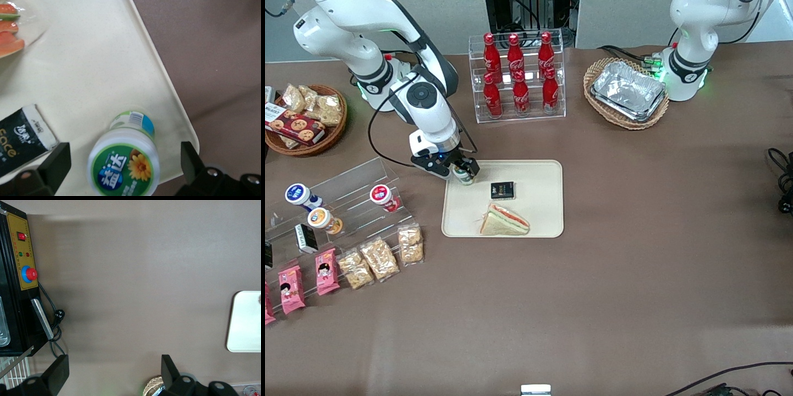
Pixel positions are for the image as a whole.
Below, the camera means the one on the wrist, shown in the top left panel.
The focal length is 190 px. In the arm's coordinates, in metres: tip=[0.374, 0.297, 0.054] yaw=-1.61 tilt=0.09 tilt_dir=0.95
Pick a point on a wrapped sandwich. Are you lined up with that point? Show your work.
Wrapped sandwich: pixel (0, 30)
Where the gripper would land: (127, 143)
Gap right in the image ≈ -0.133 m
Gap up in the image ≈ 0.102 m
Image right, in the arm's axes = (cos(yaw), sin(yaw)) = (cos(-1.61), sin(-1.61)) = (-0.039, -0.999)
Image up, in the arm's axes = (-sin(yaw), cos(yaw)) = (0.999, -0.039)
Move = gap right × image right + gap up × image up = -0.133 × (-0.039, -0.999) + 0.102 × (0.999, -0.039) = (0.107, 0.129) m
Goal = tip + move = (0.374, 0.297) + (0.107, 0.129) = (0.481, 0.426) m
Length of the move = √(0.107² + 0.129²) = 0.168 m
Lined up (within 0.02 m)? 0.168 ≥ 0.02, so no
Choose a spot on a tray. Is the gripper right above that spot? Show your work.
Tray: pixel (88, 58)
Where the gripper would land: (127, 143)
Gap right in the image ≈ -0.051 m
Gap up in the image ≈ 0.072 m
Image right, in the arm's axes = (cos(yaw), sin(yaw)) = (cos(-1.61), sin(-1.61)) = (-0.039, -0.999)
Image up, in the arm's axes = (-sin(yaw), cos(yaw)) = (0.999, -0.039)
Move = gap right × image right + gap up × image up = -0.051 × (-0.039, -0.999) + 0.072 × (0.999, -0.039) = (0.074, 0.048) m
Goal = tip + move = (0.374, 0.297) + (0.074, 0.048) = (0.448, 0.345) m
Length of the move = √(0.074² + 0.048²) = 0.088 m
Lined up (within 0.02 m)? 0.088 ≥ 0.02, so no
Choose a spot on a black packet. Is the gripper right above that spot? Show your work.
Black packet: pixel (13, 140)
Where the gripper would land: (127, 143)
Gap right in the image ≈ -0.125 m
Gap up in the image ≈ -0.011 m
Image right, in the arm's axes = (cos(yaw), sin(yaw)) = (cos(-1.61), sin(-1.61)) = (-0.039, -0.999)
Image up, in the arm's axes = (-sin(yaw), cos(yaw)) = (0.999, -0.039)
Move = gap right × image right + gap up × image up = -0.125 × (-0.039, -0.999) + (-0.011) × (0.999, -0.039) = (-0.006, 0.125) m
Goal = tip + move = (0.374, 0.297) + (-0.006, 0.125) = (0.368, 0.422) m
Length of the move = √((-0.006)² + 0.125²) = 0.125 m
Lined up (within 0.02 m)? 0.125 ≥ 0.02, so no
